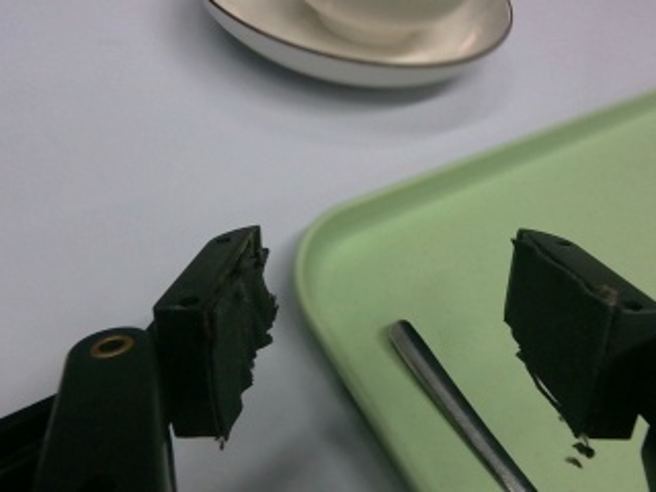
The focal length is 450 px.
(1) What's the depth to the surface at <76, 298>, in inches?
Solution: About 5.7 in.
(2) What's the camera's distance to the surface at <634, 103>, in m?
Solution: About 0.243 m.
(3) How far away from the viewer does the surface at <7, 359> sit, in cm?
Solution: About 13.2 cm.
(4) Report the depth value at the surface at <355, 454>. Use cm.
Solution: About 12.8 cm.
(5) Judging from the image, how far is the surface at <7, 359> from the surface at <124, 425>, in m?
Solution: About 0.104 m.
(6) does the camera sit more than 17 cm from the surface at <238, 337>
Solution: No.
